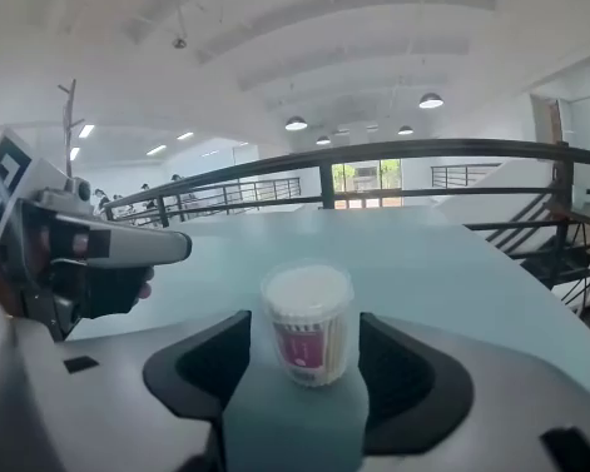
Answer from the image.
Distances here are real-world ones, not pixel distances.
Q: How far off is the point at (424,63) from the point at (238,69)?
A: 4.44 m
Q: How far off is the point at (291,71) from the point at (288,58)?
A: 0.47 m
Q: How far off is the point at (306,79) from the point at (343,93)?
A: 1.27 m
